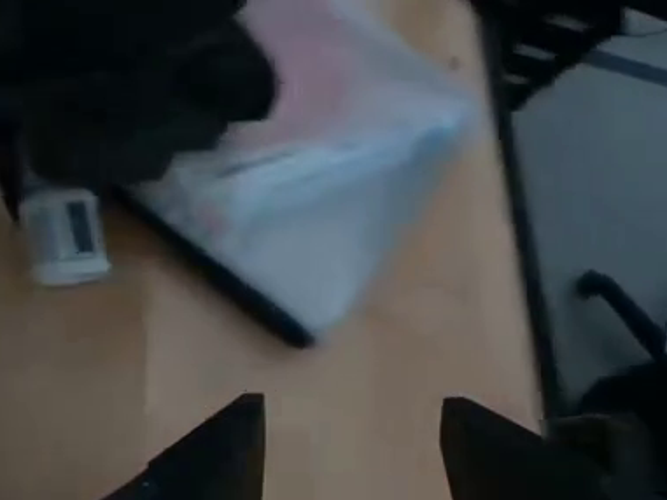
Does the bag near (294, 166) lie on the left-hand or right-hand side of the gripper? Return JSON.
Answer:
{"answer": "left"}
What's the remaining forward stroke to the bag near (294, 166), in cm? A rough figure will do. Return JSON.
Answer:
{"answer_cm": 26}
